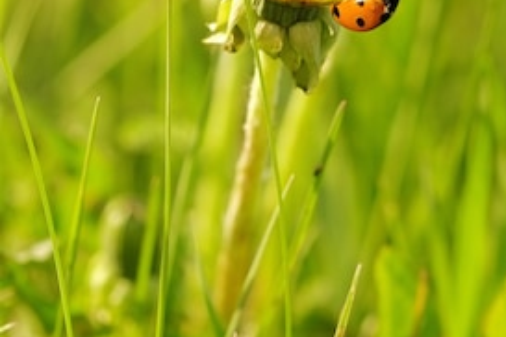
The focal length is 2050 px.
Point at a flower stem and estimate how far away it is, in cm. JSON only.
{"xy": [241, 210], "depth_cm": 24.6}
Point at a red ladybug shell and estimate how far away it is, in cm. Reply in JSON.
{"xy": [367, 8], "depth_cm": 22.0}
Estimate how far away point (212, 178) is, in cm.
29.4
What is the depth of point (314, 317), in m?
0.29
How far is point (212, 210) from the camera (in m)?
0.29
